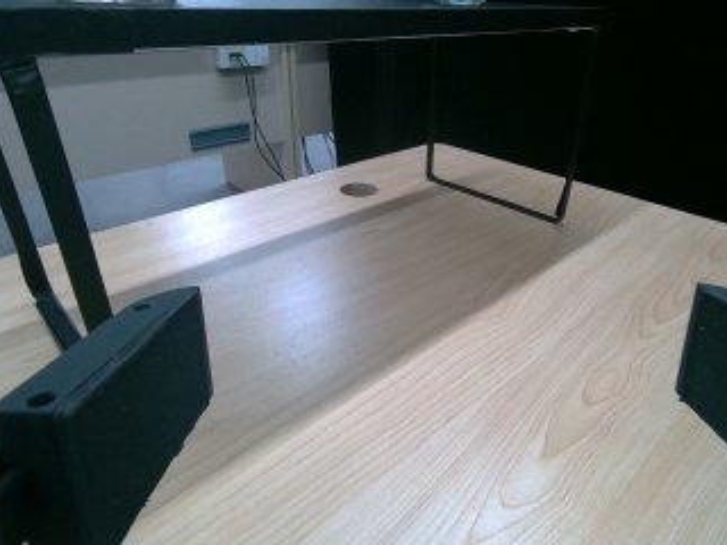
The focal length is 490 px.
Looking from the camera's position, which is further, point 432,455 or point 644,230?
point 644,230

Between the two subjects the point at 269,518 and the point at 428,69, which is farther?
the point at 428,69

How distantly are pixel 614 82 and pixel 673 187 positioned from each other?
0.866ft

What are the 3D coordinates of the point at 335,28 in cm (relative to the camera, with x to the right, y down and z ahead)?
(-1.8, -15.5, 31.3)

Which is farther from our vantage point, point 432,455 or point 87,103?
point 87,103

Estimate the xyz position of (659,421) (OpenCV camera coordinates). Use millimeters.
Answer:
(225, 113, 361)

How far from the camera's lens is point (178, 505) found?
30.8 cm

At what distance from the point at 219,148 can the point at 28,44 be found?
1785 mm

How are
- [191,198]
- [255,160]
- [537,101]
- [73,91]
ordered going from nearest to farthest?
1. [537,101]
2. [73,91]
3. [255,160]
4. [191,198]

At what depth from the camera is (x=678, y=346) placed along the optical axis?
0.446m

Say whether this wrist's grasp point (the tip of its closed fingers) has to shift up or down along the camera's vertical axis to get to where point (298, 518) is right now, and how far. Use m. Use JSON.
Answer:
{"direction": "down", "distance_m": 0.141}

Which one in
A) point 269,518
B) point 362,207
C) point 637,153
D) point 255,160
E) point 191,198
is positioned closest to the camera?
point 269,518

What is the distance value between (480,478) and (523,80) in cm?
118.4

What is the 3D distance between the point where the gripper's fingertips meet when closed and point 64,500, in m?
0.075

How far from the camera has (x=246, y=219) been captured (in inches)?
28.11

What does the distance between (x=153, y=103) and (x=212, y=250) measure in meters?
1.293

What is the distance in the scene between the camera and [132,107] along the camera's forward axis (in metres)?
1.641

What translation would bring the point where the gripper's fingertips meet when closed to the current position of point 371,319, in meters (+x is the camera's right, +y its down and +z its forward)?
(-0.007, 0.038, 0.377)

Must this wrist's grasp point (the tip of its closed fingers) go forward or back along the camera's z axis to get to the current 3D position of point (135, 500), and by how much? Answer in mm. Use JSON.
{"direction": "back", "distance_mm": 39}

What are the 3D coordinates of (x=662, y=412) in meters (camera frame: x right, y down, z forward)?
(0.232, 0.109, 0.371)

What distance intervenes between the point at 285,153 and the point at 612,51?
1352 millimetres

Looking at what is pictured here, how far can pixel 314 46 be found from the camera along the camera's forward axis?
6.456 ft

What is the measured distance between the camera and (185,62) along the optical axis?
168.5 centimetres

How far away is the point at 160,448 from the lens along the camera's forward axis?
0.263 feet

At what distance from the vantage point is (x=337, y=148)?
6.422 feet

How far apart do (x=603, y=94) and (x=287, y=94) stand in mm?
1257

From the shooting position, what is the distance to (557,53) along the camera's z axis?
1.167m
